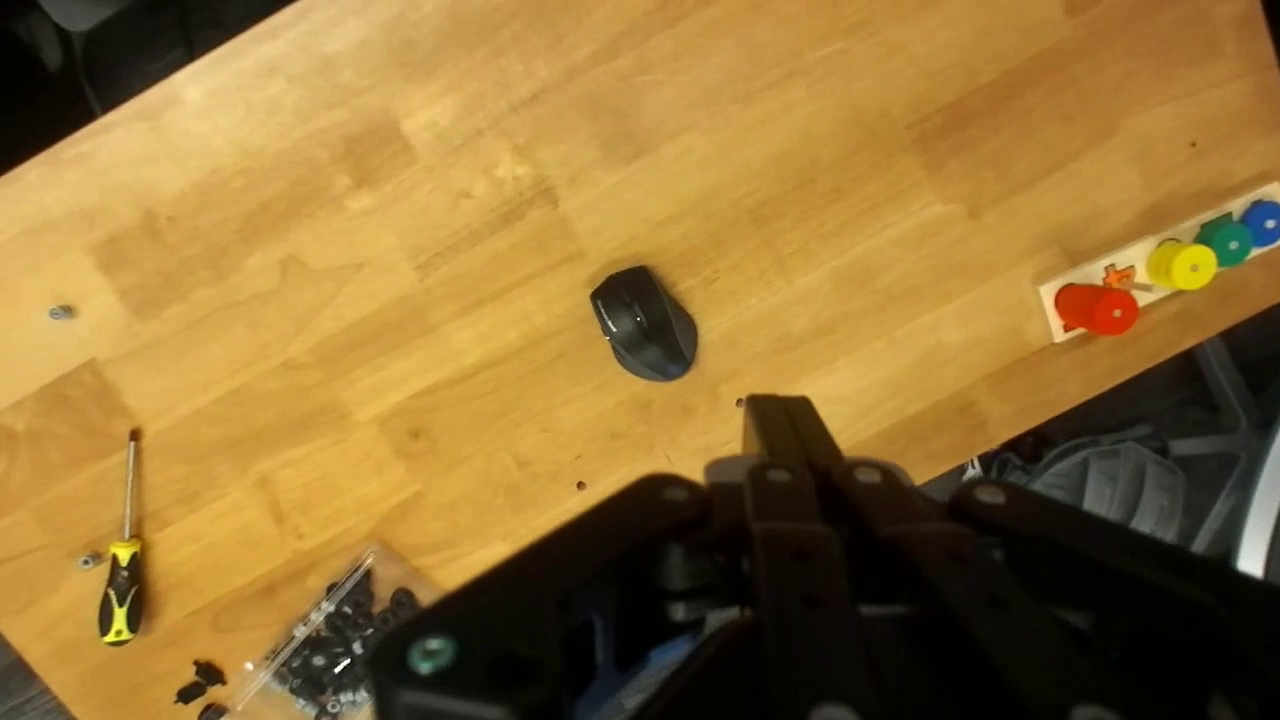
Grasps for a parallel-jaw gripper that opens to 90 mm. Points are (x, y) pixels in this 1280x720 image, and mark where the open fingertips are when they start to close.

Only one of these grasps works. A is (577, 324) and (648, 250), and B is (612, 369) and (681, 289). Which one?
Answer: B

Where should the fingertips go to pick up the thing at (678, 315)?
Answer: [[607, 364], [684, 291]]

